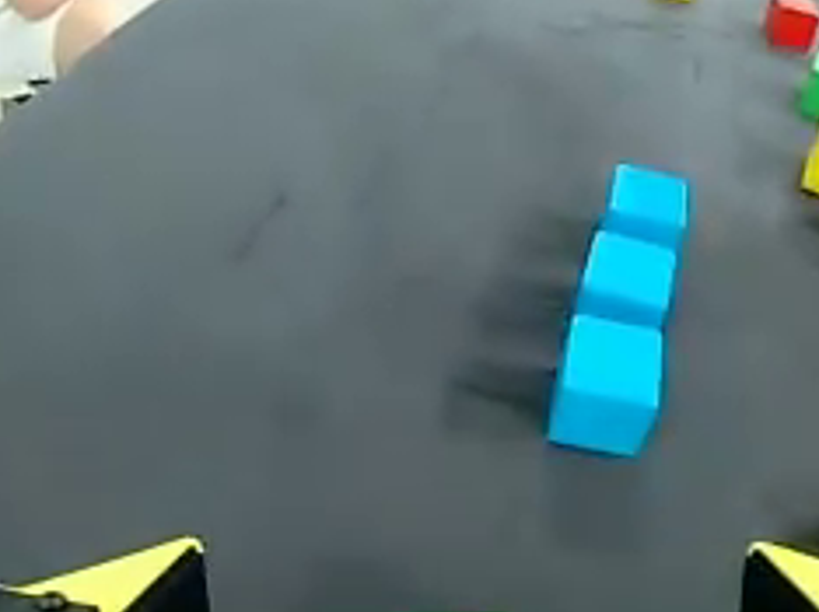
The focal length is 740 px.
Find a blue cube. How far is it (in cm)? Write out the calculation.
Pixel: (614, 358)
Edges: (595, 452), (622, 326)
Size in pixels = √((622 − 595)² + (452 − 326)²) = 129 px
Actual size ≈ 4.2 cm
Distance = focal length × actual size / size in pixels = 740 × 4.2 / 129 = 24.1 cm
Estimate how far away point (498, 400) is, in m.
0.248
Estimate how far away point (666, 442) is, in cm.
24.0
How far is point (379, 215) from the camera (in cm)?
30.7
